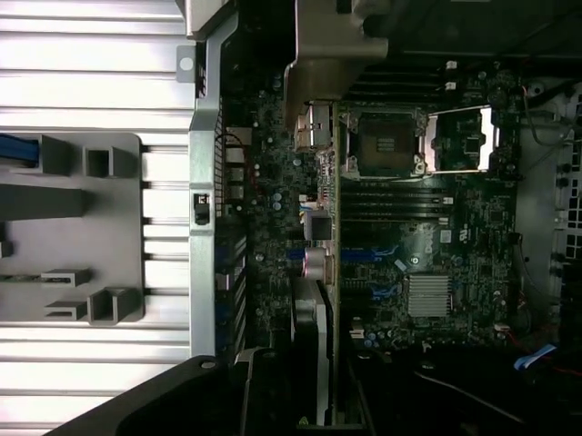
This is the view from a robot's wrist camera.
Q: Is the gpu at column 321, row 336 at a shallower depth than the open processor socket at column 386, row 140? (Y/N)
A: Y
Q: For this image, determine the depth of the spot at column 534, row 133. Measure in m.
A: 0.355m or so.
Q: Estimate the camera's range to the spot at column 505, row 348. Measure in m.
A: It's about 0.387m away.
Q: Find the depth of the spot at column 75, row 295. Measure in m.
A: Maybe 0.394m.
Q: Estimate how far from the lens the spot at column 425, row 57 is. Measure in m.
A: It's roughly 0.364m from the lens.
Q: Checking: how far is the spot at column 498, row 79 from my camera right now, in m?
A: Its depth is about 0.371m.
